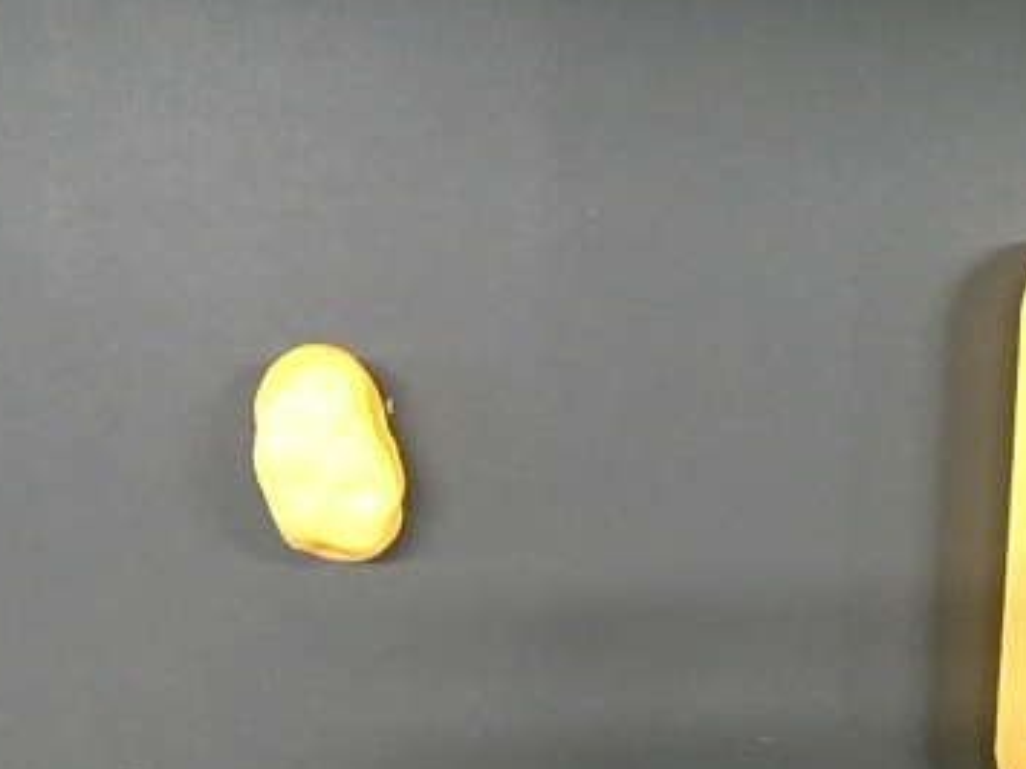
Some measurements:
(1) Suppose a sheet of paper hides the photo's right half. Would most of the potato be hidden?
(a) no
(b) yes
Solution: a
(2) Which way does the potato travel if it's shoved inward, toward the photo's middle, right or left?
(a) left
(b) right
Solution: b
